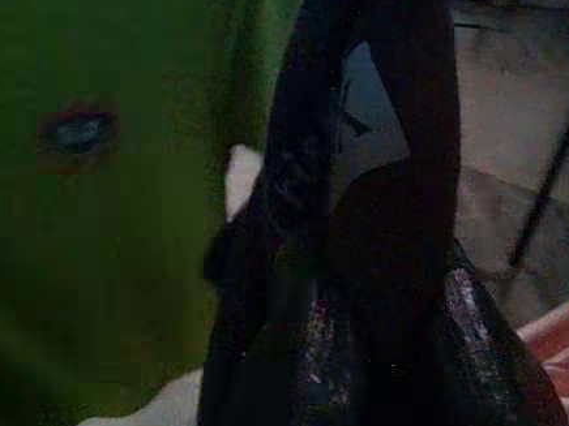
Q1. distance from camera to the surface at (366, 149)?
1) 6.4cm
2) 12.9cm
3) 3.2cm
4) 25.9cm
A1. 1

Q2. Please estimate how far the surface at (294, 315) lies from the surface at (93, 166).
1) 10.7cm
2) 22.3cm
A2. 2

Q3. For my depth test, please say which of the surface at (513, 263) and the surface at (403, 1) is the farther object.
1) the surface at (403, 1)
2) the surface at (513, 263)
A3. 2

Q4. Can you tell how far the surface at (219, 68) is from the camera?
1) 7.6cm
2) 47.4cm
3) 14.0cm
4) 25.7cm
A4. 4

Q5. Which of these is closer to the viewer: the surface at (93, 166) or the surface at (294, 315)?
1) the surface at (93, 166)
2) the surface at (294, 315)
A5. 2

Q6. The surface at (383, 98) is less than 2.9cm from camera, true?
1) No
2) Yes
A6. 1

